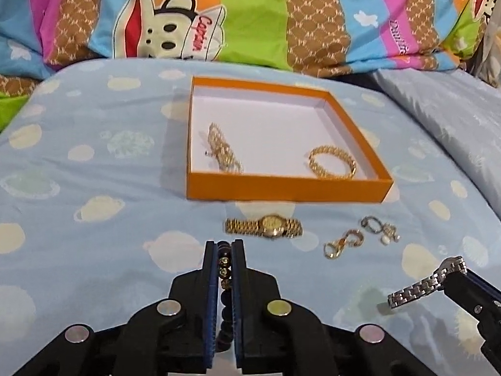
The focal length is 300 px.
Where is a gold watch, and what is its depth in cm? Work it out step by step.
Location: (264, 227)
Endpoints: (224, 226), (301, 226)
Span in the image = 301 − 224 = 77 px
Physical span ≈ 6.6 cm
Distance from the camera = focal length × physical span ÷ span in the image = 300 × 6.6 ÷ 77 = 25.7 cm
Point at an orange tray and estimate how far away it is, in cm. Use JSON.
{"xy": [287, 191], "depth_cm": 26.3}
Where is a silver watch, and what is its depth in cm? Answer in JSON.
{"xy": [421, 286], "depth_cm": 16.9}
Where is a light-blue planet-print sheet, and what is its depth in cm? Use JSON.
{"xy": [53, 196], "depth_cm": 24.1}
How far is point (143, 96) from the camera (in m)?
0.39
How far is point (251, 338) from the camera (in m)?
0.07
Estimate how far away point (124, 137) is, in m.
0.32
